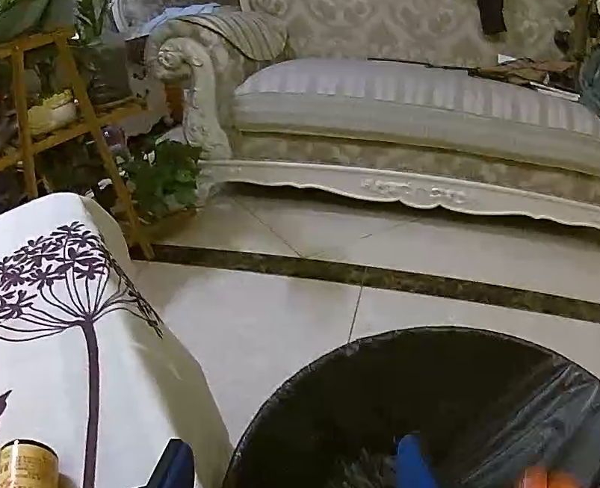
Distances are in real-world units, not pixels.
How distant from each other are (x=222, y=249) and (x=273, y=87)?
551 mm

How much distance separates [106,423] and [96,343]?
0.050 m

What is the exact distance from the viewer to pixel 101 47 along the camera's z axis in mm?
1108

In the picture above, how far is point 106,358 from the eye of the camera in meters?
0.191

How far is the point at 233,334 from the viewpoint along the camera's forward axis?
1.115m

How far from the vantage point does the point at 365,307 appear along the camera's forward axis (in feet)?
3.912

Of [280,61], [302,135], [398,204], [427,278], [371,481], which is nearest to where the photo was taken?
[371,481]

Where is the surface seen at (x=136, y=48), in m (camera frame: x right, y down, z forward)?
(-0.640, -0.814, 1.656)

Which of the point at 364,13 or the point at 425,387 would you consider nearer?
the point at 425,387

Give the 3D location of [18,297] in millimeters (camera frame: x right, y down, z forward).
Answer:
(-168, 25, 236)

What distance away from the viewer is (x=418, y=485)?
0.093 meters

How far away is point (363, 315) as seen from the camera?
1166 mm

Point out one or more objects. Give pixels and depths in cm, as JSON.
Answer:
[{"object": "tiled floor", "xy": [514, 318], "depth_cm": 114.0}, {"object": "black-lined trash bin", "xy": [439, 369], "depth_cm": 30.9}, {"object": "cream sofa", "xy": [424, 110], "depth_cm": 133.2}, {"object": "floral tablecloth", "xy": [27, 310], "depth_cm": 22.5}]

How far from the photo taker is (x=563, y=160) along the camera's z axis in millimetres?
1271

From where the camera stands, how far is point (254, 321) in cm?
115.6

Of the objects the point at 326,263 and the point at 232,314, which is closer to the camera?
the point at 232,314

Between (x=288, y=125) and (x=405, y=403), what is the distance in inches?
49.68

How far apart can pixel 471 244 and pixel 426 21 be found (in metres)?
1.006
